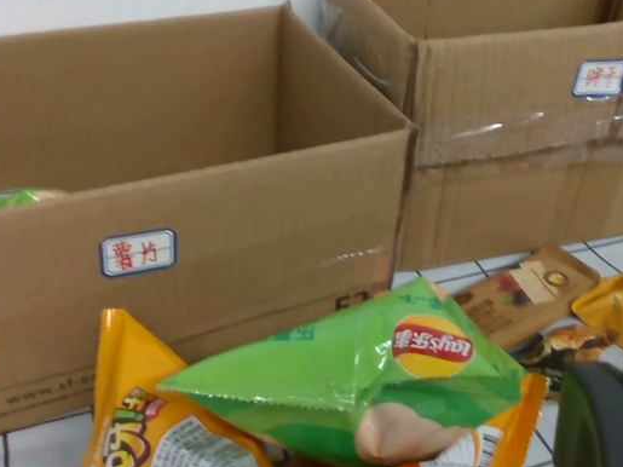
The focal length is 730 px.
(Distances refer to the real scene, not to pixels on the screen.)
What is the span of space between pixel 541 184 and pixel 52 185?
1.213 feet

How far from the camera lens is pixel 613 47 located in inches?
18.40

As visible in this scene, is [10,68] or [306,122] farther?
[306,122]

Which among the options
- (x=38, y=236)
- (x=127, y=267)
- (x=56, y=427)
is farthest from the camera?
(x=56, y=427)

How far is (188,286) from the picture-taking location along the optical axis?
412 mm

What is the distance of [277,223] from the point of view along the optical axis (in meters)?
0.41

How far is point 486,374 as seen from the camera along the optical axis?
0.30 metres

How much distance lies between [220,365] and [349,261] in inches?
6.48

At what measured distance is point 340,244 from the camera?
44.7 cm

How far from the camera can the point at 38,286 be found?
0.37m

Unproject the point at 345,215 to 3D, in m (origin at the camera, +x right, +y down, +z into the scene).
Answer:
(0.020, -0.010, 0.434)

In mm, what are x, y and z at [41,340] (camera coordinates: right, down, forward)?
(-142, 57, 394)

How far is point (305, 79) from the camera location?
55.2 cm

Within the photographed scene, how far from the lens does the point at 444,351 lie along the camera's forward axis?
306 millimetres

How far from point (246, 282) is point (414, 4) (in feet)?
0.99

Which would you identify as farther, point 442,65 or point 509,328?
point 509,328

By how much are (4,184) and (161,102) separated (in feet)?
0.43

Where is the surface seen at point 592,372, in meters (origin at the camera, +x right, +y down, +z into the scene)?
(0.040, 0.020, 0.103)

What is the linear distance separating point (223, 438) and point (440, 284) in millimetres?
274

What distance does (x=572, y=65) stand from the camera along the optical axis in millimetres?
468

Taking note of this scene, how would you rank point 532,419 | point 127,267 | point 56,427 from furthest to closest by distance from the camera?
point 56,427 → point 127,267 → point 532,419

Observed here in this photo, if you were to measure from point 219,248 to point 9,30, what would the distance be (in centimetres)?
25.2
